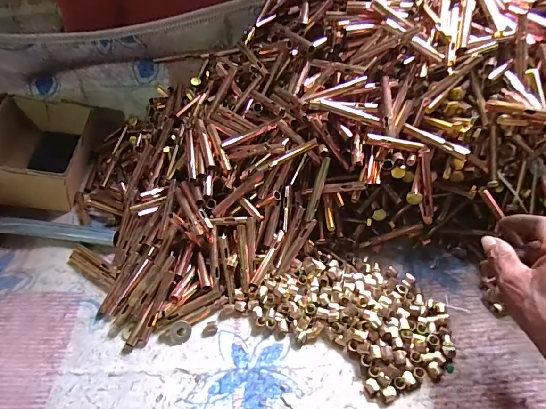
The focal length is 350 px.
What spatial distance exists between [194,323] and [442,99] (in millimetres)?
405

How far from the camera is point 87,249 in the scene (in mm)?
480

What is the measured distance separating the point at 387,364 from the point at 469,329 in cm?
11.5

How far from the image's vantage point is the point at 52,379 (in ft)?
1.186

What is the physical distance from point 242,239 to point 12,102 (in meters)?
0.463

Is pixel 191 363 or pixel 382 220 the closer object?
pixel 191 363

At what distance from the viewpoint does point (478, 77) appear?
45.6 cm

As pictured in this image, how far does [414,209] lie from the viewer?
1.623 feet

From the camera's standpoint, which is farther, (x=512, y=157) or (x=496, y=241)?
(x=512, y=157)

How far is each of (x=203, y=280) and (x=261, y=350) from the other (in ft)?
0.358

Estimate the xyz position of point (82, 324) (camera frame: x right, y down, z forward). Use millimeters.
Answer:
(-233, 147, 410)

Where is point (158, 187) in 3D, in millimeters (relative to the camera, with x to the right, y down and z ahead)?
(-170, -24, 515)

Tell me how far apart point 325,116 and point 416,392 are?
0.326 meters

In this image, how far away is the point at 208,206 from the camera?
0.463 meters

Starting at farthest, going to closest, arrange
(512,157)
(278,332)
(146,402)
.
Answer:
(512,157) > (278,332) > (146,402)

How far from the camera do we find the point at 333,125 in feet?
1.547

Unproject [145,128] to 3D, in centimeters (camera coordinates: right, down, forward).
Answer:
(-21.6, -12.6, 59.8)

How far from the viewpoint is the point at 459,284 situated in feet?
1.472

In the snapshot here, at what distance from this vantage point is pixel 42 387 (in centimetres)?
35.5

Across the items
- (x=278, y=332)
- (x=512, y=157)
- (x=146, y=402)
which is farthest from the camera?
(x=512, y=157)

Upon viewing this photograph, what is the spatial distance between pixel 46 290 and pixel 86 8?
17.97 inches

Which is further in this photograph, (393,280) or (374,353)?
(393,280)

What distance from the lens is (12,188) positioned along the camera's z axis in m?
0.563
